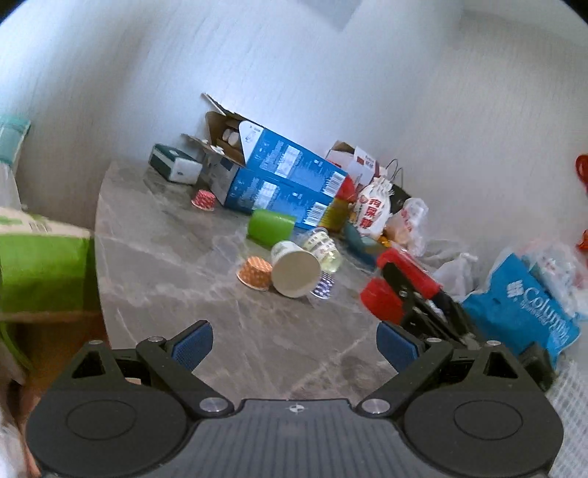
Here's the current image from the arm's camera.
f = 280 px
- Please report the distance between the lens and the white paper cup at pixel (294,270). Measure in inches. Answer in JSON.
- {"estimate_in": 15}
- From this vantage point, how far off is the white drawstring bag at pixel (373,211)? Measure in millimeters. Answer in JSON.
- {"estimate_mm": 736}
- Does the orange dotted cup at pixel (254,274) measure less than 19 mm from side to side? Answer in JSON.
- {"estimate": false}
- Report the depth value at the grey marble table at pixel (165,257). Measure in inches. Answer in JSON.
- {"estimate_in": 13}
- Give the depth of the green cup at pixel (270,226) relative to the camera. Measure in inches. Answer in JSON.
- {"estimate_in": 20}
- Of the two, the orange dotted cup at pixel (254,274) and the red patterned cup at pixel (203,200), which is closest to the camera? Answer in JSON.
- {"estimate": "orange dotted cup"}
